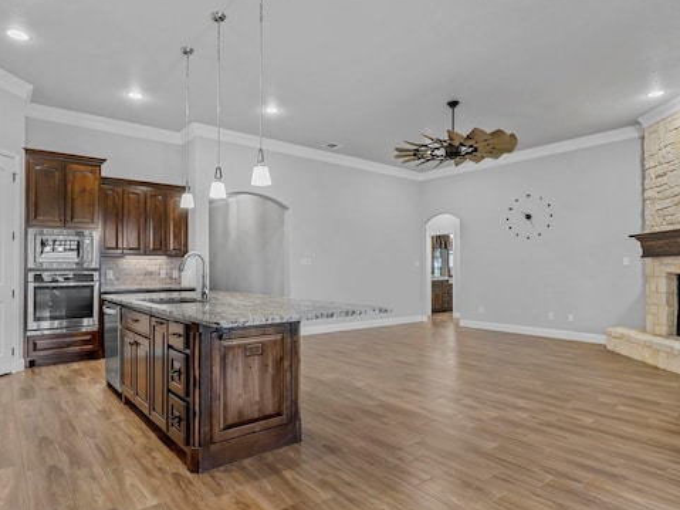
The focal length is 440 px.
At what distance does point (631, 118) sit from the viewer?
20.6ft

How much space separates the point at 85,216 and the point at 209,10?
3080 millimetres

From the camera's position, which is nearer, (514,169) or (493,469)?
(493,469)

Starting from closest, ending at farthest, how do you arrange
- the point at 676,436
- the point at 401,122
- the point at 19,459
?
the point at 19,459
the point at 676,436
the point at 401,122

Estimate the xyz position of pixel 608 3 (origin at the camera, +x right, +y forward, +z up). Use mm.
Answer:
(2074, 3533, 1951)

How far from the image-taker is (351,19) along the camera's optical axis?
3677 millimetres

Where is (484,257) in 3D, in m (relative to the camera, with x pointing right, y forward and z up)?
(2.71, 8.40, -0.05)

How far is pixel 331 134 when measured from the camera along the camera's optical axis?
683cm

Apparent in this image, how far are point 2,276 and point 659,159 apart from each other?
8149 mm

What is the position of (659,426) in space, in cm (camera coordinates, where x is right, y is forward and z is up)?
(236, 335, -127)

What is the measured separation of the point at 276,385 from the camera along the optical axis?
2827 millimetres

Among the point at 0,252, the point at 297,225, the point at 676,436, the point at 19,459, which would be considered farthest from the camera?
the point at 297,225

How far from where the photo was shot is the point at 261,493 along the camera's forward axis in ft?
7.49

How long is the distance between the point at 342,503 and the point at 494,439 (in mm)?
1356

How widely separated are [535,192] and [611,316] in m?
2.31

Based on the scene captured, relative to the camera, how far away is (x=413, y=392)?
13.5 feet

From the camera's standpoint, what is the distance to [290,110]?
18.9ft

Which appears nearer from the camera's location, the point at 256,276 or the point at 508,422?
the point at 508,422

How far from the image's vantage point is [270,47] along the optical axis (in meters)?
4.13

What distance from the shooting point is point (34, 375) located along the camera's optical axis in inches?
178

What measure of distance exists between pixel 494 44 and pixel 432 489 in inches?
149

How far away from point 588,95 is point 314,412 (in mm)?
4900

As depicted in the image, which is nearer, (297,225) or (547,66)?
(547,66)
